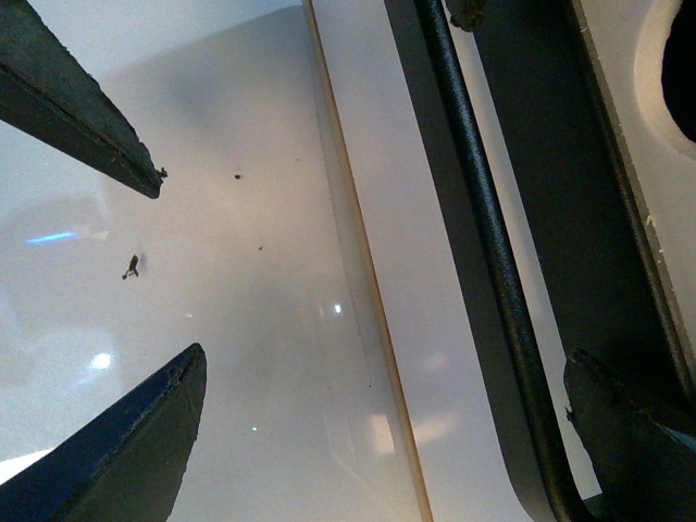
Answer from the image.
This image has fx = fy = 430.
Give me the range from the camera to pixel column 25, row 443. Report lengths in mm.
198 mm

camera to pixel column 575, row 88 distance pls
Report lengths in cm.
9.2 cm

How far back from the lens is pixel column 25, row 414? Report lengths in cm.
19.9 cm

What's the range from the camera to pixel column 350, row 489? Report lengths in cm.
24.0 cm

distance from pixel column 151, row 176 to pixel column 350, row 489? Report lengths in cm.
20.2 cm

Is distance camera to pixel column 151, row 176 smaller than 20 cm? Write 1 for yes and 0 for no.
1

